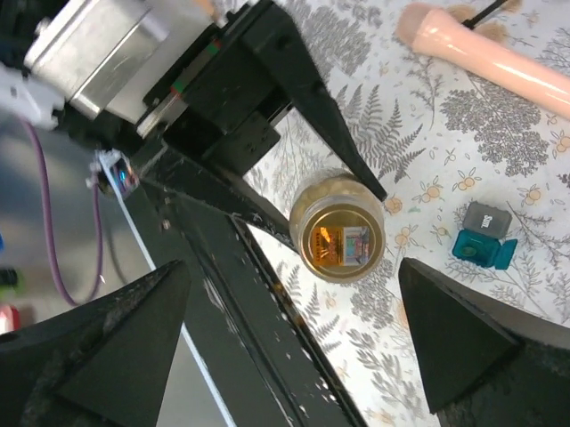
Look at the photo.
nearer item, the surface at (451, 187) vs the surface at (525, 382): the surface at (525, 382)
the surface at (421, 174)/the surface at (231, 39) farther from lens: the surface at (421, 174)
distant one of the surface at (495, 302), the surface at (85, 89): the surface at (85, 89)
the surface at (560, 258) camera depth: 35.2 cm
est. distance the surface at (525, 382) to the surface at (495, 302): 3.2 cm
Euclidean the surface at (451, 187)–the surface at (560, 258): 11.9 cm
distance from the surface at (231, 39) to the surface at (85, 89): 6.9 cm
